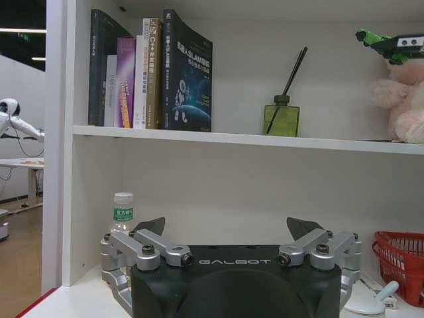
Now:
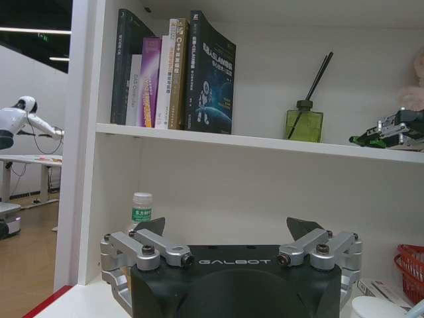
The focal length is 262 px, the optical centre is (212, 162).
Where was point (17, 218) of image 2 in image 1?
[5, 224]
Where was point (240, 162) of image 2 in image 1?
[221, 158]
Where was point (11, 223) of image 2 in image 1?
[0, 229]
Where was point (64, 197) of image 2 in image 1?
[47, 200]
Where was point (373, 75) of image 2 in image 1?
[347, 69]
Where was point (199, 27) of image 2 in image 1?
[173, 26]
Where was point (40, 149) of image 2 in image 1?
[25, 152]
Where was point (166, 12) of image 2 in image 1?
[140, 11]
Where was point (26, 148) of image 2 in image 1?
[10, 151]
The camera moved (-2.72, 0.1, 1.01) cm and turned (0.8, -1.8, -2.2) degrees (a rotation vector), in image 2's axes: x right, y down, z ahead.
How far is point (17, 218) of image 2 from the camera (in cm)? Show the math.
Match in image 1: (5, 224)
Lens distortion: small
Without the rotation = (5, 224) rotated by (-0.8, 1.8, 2.2) degrees = (15, 219)
Parallax in x = 15 - 17 = -2 px, too small to triangulate
Estimated depth ≈ 251.5 cm
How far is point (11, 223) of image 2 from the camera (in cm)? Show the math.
Match in image 1: (0, 229)
Lens distortion: small
Without the rotation = (0, 229) rotated by (-0.8, 1.8, 2.2) degrees = (10, 223)
Parallax in x = 10 - 11 = -1 px, too small to triangulate
Estimated depth ≈ 245.7 cm
